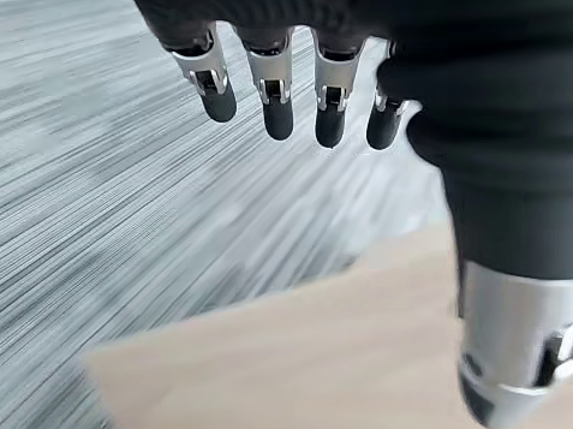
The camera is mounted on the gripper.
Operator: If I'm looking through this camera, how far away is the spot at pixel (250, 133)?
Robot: 1049 mm
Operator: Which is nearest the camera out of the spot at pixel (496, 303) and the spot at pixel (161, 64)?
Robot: the spot at pixel (496, 303)
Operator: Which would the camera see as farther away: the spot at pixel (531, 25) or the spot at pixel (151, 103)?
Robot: the spot at pixel (151, 103)
